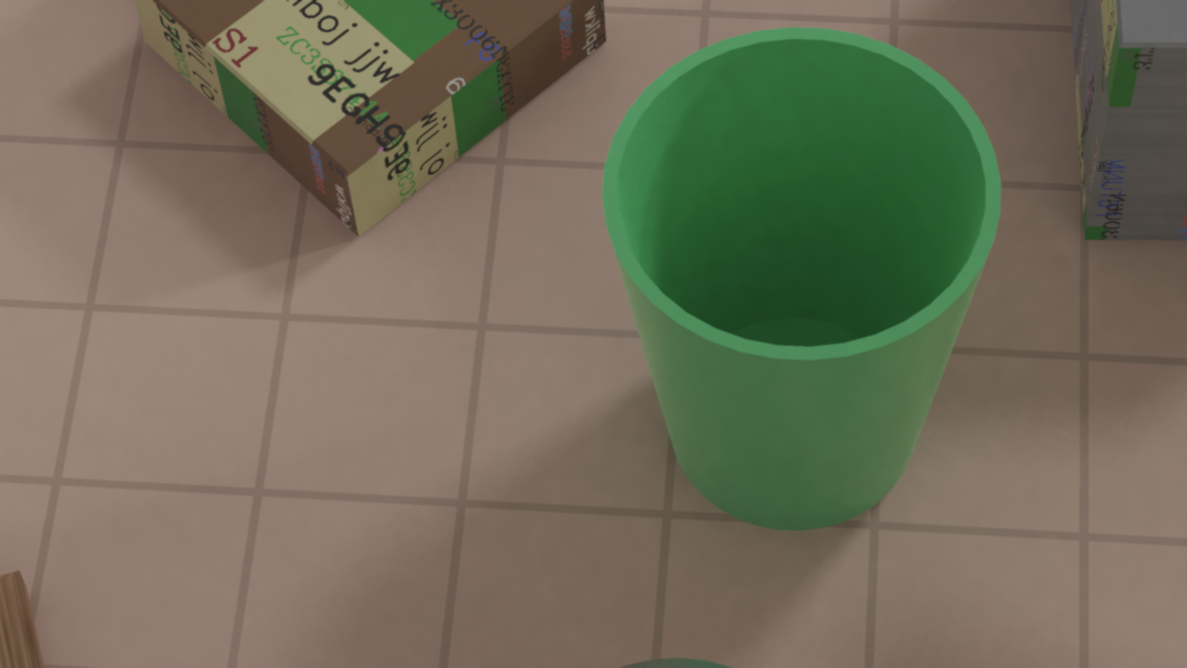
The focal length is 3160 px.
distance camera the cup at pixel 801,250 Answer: Looks like 701mm.
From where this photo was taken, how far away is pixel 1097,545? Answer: I'd estimate 692mm.
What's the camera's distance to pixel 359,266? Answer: It's 736mm away.
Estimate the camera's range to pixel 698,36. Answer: Maybe 766mm.
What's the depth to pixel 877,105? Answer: 657mm or so.
